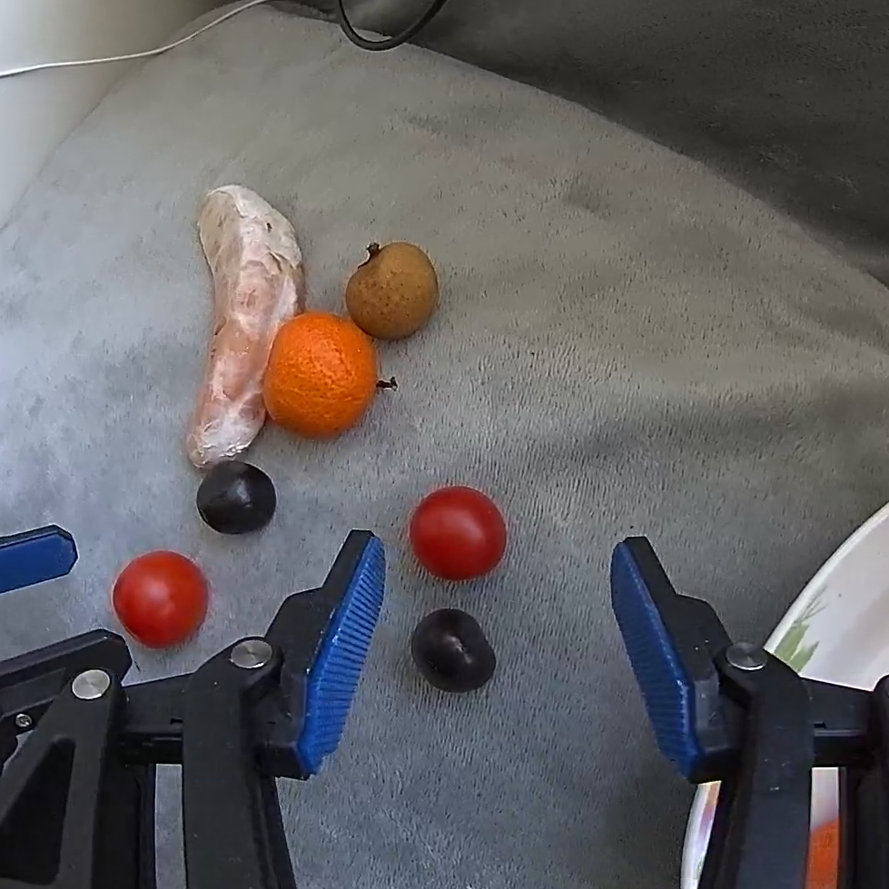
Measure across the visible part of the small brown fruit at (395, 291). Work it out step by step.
True size ≈ 2.6 cm
Endpoints: (357, 268), (432, 314)
Size in pixels = √((432 − 357)² + (314 − 268)²) = 88 px
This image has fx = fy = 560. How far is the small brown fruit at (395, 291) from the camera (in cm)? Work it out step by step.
Depth = focal length × true size ÷ size in pixels = 560 × 2.6 ÷ 88 = 16.5 cm
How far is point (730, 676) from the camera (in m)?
0.072
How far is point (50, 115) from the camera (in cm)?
22.8
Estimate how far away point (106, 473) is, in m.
0.175
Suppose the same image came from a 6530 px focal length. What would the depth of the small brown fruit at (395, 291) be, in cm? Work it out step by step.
Depth = focal length × true size ÷ size in pixels = 6530 × 2.6 ÷ 88 = 192.9 cm
